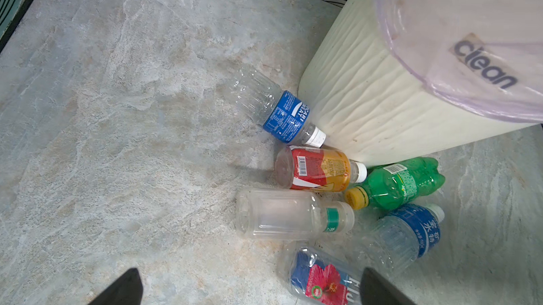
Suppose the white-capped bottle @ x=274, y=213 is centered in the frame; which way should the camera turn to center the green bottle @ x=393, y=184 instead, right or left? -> right
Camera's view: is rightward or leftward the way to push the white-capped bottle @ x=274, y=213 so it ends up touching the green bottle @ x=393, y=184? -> rightward
